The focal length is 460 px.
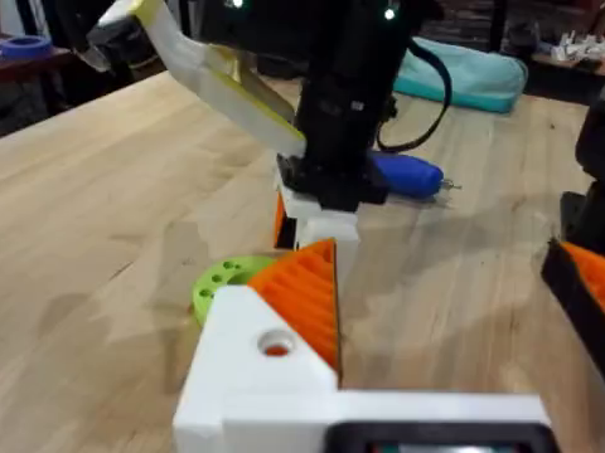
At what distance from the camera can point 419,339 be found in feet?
1.19

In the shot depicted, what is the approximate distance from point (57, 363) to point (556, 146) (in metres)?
0.69

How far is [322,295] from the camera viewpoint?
138 millimetres

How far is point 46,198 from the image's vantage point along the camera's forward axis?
1.682 ft

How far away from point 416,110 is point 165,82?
441 mm

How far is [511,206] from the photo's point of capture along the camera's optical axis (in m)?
0.53

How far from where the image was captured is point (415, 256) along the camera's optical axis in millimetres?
448

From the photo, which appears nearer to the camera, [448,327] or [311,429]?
[311,429]

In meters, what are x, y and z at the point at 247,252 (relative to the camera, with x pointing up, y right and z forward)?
(-0.025, -0.052, 0.446)

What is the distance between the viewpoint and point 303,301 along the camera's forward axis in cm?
13.2

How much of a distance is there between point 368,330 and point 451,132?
0.44 m

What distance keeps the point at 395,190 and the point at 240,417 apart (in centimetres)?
47.2

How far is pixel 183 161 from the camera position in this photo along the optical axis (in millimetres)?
591

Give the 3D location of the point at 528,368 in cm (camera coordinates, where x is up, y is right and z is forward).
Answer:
(-10.9, 17.4, 34.0)

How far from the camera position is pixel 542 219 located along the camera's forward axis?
1.671 ft

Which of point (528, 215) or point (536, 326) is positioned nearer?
point (536, 326)

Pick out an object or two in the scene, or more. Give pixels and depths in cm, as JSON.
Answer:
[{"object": "blue screwdriver", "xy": [407, 175], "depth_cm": 51.8}]

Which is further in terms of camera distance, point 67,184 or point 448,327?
point 67,184
